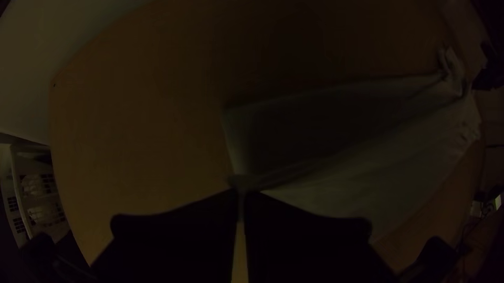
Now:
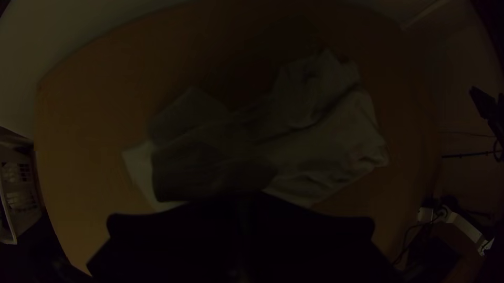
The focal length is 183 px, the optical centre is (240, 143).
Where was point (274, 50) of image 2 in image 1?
[367, 25]
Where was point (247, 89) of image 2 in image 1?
[358, 69]
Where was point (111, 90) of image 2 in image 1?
[160, 70]
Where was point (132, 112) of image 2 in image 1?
[202, 100]
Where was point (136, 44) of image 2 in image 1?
[192, 9]
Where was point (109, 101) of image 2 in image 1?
[159, 85]
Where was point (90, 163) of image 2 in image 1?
[134, 181]
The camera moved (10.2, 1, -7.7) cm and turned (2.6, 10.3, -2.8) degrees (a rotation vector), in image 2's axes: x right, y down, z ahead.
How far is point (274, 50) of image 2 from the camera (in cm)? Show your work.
Same point in image 1: (367, 25)
Lens distortion: too large to triangulate
Estimated depth ≈ 29.3 cm
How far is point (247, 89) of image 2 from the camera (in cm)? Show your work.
Same point in image 1: (358, 69)
Lens distortion: too large to triangulate
Estimated depth ≈ 27.6 cm
